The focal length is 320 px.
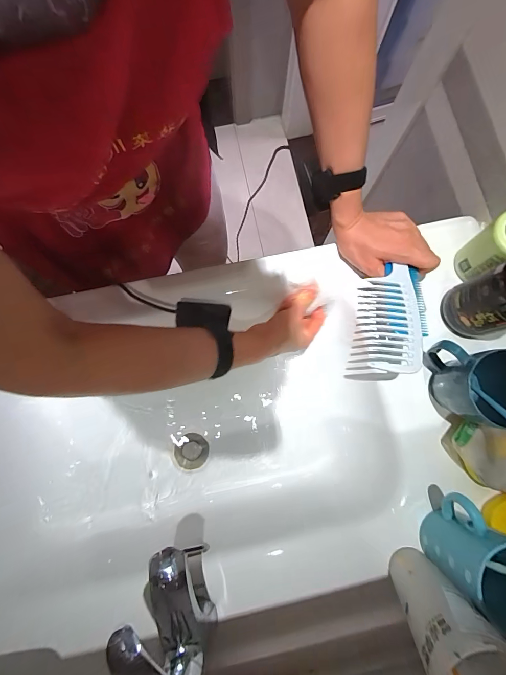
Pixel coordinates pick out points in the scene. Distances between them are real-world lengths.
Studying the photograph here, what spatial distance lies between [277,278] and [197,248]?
0.390 meters

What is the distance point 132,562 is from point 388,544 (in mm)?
382

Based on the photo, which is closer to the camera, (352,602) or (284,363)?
(352,602)

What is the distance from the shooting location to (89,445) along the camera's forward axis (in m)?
0.553

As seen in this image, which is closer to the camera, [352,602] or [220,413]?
[352,602]

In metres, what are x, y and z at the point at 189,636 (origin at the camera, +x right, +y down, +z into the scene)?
(-0.064, 0.303, 0.321)

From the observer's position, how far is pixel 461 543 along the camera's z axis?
0.334 m

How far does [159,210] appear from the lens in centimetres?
53.1

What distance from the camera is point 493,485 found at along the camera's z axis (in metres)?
0.380

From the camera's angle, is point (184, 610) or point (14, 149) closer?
point (14, 149)

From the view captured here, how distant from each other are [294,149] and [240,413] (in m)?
1.262

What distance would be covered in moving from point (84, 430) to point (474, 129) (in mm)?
779

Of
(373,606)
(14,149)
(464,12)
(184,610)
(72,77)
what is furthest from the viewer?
(464,12)

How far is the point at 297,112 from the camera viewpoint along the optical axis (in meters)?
1.342

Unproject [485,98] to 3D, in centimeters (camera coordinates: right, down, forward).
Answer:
(31.6, -32.4, 43.0)

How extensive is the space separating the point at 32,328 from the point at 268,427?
417 millimetres

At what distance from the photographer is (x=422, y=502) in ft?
1.359

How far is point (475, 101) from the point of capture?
44.6cm

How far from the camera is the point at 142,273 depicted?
60.8cm

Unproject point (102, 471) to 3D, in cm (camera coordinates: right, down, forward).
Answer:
(-25.7, 22.8, 54.0)

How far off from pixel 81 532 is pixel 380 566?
456mm

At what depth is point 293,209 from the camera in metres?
1.364

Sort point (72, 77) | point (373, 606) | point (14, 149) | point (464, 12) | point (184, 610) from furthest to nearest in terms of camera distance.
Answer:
point (464, 12) > point (373, 606) > point (184, 610) > point (14, 149) > point (72, 77)
